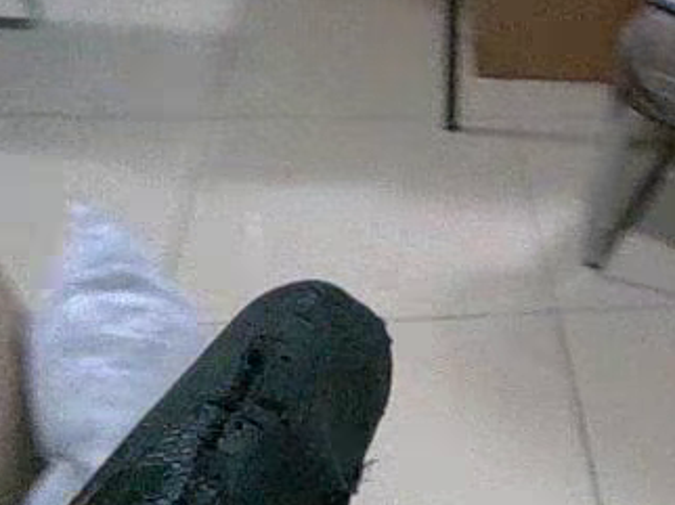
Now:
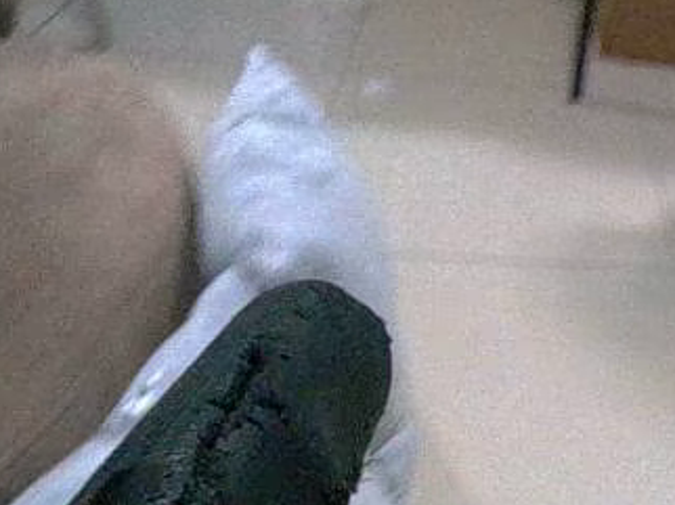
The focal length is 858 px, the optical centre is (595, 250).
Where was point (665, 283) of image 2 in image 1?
[537, 326]
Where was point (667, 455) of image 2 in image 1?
out of view
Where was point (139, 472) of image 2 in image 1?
on the gripper
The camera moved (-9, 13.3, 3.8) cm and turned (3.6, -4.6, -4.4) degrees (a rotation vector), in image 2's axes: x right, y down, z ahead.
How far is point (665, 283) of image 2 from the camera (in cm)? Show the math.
Same point in image 1: (537, 326)
Lens distortion: small
Corrected for the turn = (537, 326) rotated by (-3.6, 4.6, 4.4) degrees = (598, 378)
Disparity in y = 378 - 283 = 95 px
Pixels from centre = 378 - 250 = 128 px
Depth = (focal length * move down - pixels from centre * move ahead) / disparity = (858 * 13.3 - 128 * 3.8) / 95 = (11411.4 - 486.4) / 95 = 10925 / 95 = 115.0 cm
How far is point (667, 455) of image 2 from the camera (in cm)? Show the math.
Same point in image 1: out of view, so can't triangulate
Estimated depth ~ 91.7 cm
